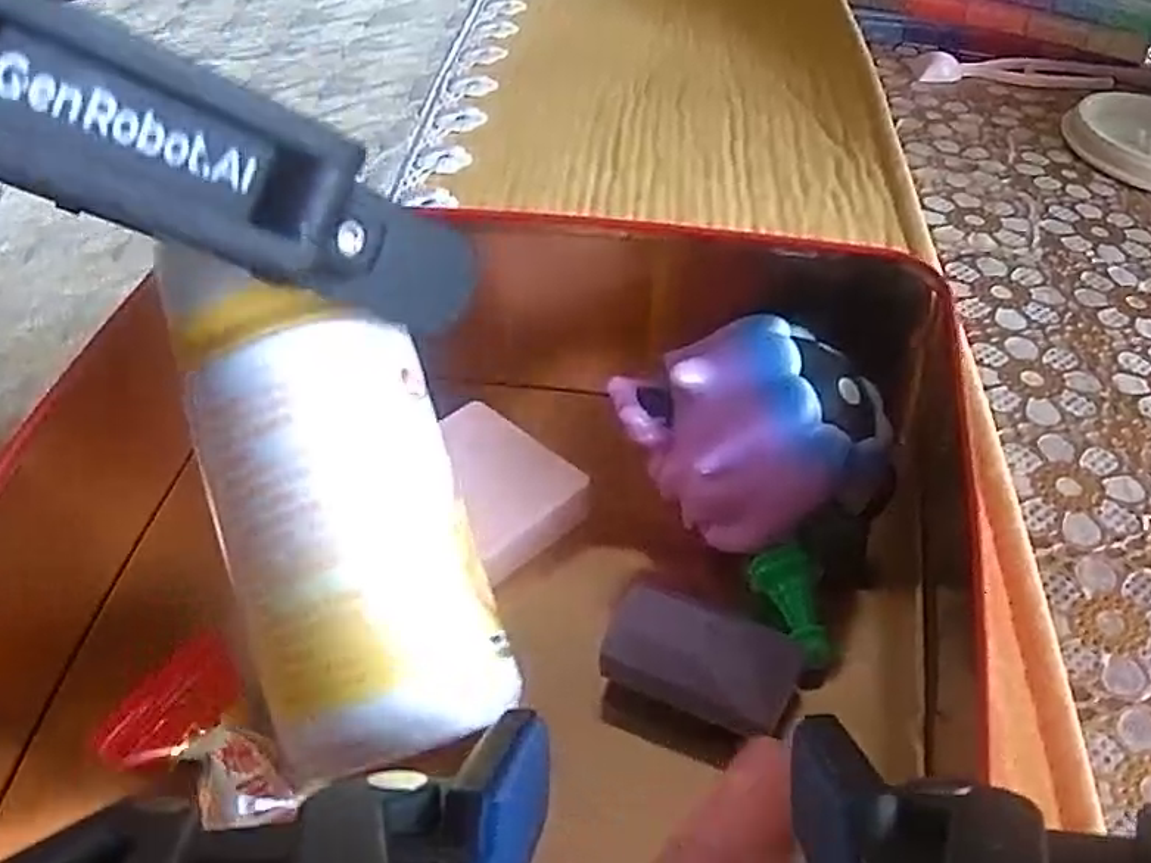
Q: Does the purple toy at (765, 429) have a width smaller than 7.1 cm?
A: Yes.
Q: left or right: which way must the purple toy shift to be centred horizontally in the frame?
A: Left.
